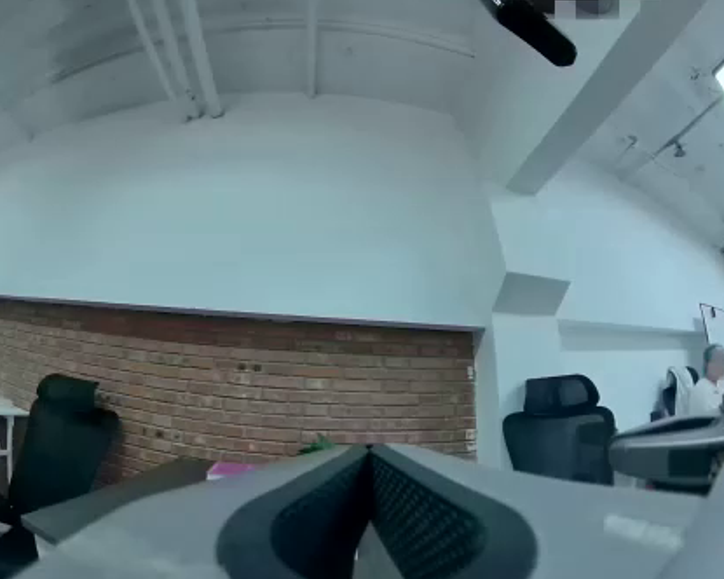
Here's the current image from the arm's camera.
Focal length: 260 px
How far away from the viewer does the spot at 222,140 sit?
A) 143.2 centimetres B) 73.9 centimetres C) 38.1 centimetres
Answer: A)
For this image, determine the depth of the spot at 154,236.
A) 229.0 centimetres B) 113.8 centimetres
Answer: B)
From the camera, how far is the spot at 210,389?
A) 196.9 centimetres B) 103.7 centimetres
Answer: B)
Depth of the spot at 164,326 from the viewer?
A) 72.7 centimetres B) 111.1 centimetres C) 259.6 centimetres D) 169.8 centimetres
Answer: B)
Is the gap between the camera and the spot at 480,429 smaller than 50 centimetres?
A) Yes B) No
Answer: B)
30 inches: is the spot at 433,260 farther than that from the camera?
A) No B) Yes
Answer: B)
